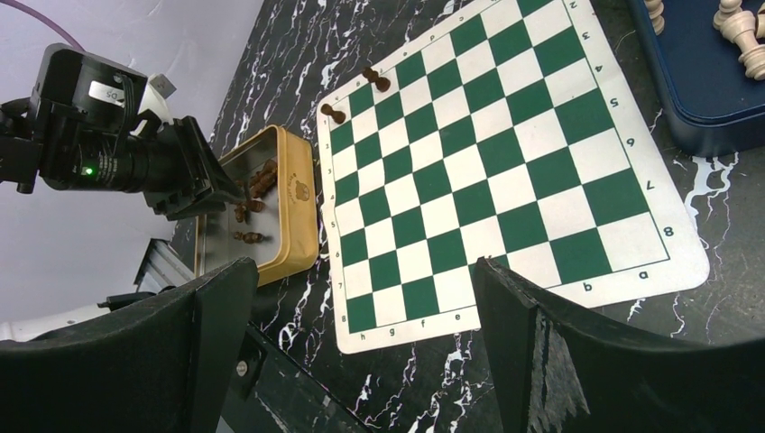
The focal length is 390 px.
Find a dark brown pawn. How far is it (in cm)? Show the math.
Location: (370, 74)
Opposite edges: (364, 68), (388, 89)
Apparent size = √((388 - 364)² + (89 - 68)²) = 32 px
True size ≈ 3.8 cm
Distance from the camera = focal length · true size / apparent size = 390 · 3.8 / 32 = 46.3 cm
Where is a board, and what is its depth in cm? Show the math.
Location: (493, 161)
Opposite edges: (323, 194), (648, 132)
Apparent size = √((648 - 323)² + (194 - 132)²) = 331 px
True size ≈ 33.9 cm
Distance from the camera = focal length · true size / apparent size = 390 · 33.9 / 331 = 39.9 cm
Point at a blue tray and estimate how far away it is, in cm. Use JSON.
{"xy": [713, 99], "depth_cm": 27.4}
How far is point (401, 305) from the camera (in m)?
0.390
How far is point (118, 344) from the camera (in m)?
0.071
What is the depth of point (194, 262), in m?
0.647
